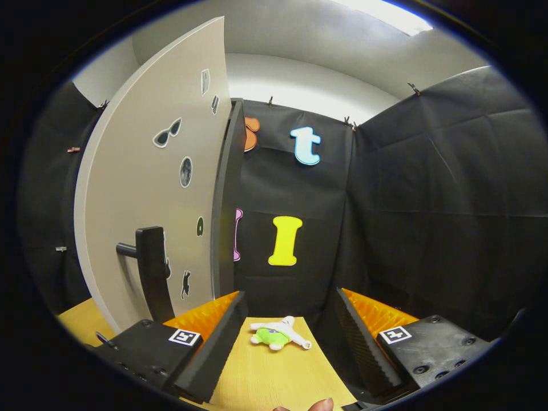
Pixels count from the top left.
Q1. Tell me how far into the scene the black cloth wall at pixel [436, 216] sits, measured from the camera. Measure in centimetres. Leave out the unit.
A1. 19.7

Q2. Point [251, 161] is how far from the camera, in centimetres? Leave out the unit.
A2. 42.4

Q3. What's the distance from my viewpoint to point [325, 330], in centimetres? Leave out the unit.
A3. 40.9

Q4. Given 40 cm, is point [302, 332] nearer the camera than that? Write 1 for yes and 0 for no.
A4. 1

